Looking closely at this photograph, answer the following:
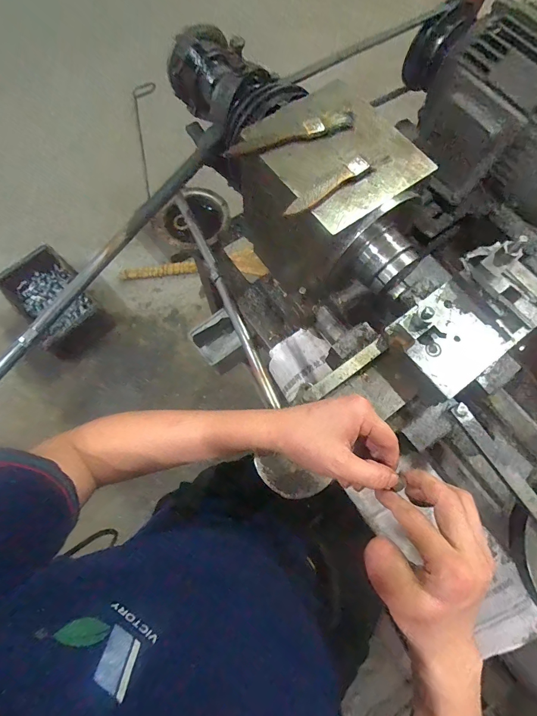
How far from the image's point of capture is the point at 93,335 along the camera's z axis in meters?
1.384

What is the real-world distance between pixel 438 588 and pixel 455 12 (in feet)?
2.573

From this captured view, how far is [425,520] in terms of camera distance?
260 millimetres

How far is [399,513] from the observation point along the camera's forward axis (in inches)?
10.66

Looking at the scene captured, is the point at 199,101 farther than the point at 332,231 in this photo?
Yes

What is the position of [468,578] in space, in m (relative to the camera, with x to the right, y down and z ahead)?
(0.133, 0.147, 0.231)

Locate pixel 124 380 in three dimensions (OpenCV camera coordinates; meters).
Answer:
(-0.599, 0.095, 1.442)

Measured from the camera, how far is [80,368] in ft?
4.468

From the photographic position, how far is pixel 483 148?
497 millimetres

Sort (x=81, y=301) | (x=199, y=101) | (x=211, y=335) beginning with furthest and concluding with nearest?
1. (x=81, y=301)
2. (x=211, y=335)
3. (x=199, y=101)

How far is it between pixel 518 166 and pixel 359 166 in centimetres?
31.7

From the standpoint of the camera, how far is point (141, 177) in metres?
1.315

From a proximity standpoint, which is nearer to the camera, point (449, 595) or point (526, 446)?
point (449, 595)

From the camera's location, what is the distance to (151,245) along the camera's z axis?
1.460 metres

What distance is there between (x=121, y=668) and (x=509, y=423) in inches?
20.80

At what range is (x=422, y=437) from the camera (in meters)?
0.461

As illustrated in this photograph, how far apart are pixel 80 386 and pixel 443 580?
4.635ft

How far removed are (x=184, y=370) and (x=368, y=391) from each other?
1122mm

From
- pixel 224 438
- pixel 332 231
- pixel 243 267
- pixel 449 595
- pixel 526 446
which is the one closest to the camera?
pixel 449 595

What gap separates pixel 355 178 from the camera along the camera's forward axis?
38.1cm

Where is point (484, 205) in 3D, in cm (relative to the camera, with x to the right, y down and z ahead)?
(38.3, -27.0, 61.4)

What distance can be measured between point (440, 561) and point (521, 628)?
42.5 centimetres

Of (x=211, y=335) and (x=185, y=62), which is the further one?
(x=211, y=335)
